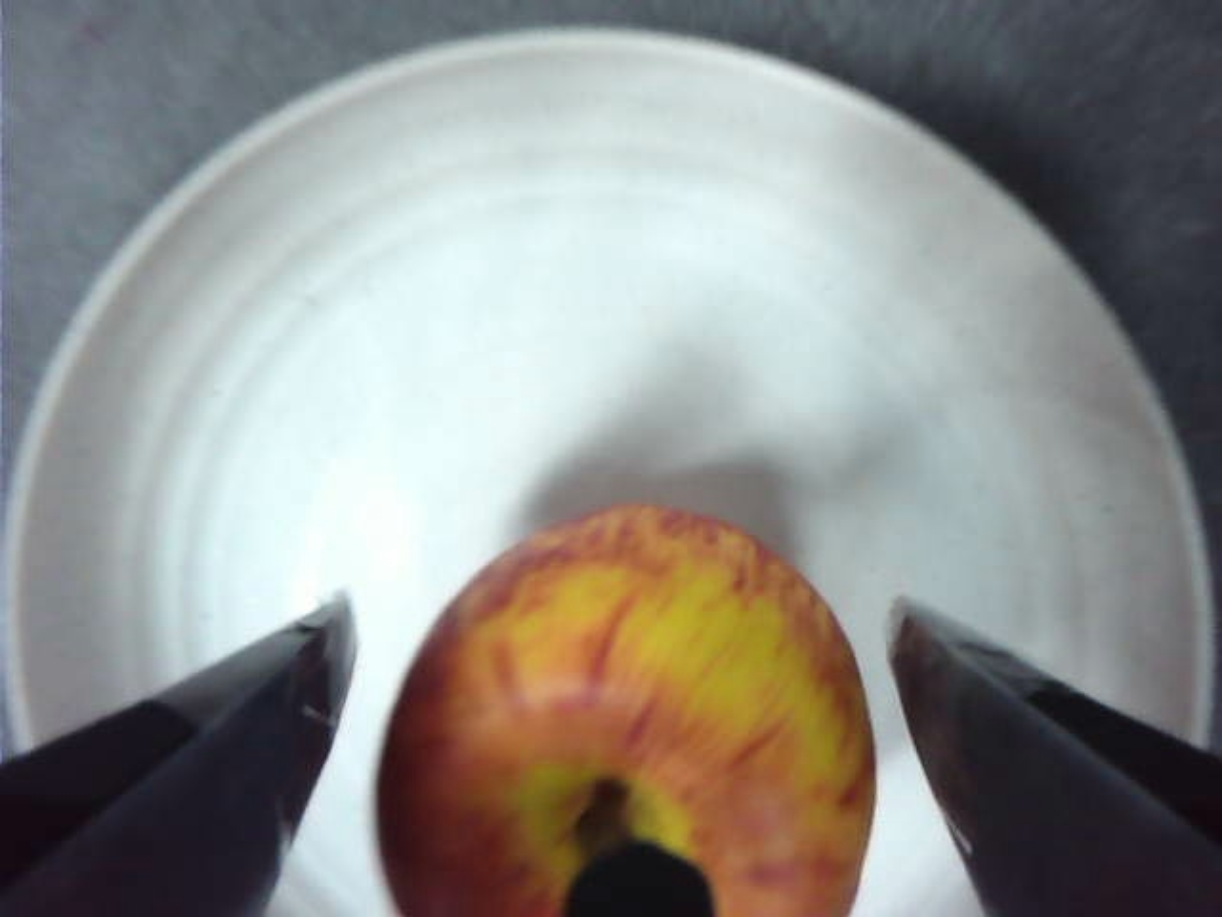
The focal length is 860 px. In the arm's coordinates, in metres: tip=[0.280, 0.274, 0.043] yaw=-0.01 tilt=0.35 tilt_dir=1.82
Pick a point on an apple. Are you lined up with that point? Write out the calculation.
Apple: pixel (631, 734)
Spot straight below the gripper: (625, 622)
Offset right in the image ~ 0.004 m
Offset up in the image ~ -0.004 m
Image right, in the arm's axes = (cos(yaw), sin(yaw)) = (cos(-0.01), sin(-0.01)) = (1.000, -0.010)
Image up, in the arm's axes = (-sin(yaw), cos(yaw)) = (0.010, 1.000)
Move = offset right * image right + offset up * image up = 0.004 * (1.000, -0.010) + (-0.004) * (0.010, 1.000) = (0.004, -0.004) m
Goal = tip + move = (0.280, 0.274) + (0.004, -0.004) = (0.284, 0.270) m
Distance to move = sqrt(0.004**2 + (-0.004)**2) = 0.006 m
Lined up (within 0.02 m)? 0.006 < 0.02, so yes
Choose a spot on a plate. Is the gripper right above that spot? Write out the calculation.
Plate: pixel (575, 287)
Spot straight below the gripper: (625, 622)
Offset right in the image ~ -0.012 m
Offset up in the image ~ 0.056 m
Image right, in the arm's axes = (cos(yaw), sin(yaw)) = (cos(-0.01), sin(-0.01)) = (1.000, -0.010)
Image up, in the arm's axes = (-sin(yaw), cos(yaw)) = (0.010, 1.000)
Move = offset right * image right + offset up * image up = -0.012 * (1.000, -0.010) + 0.056 * (0.010, 1.000) = (-0.011, 0.056) m
Goal = tip + move = (0.280, 0.274) + (-0.011, 0.056) = (0.269, 0.330) m
Distance to move = sqrt((-0.011)**2 + 0.056**2) = 0.057 m
Lined up (within 0.02 m)? 0.057 >= 0.02, so no
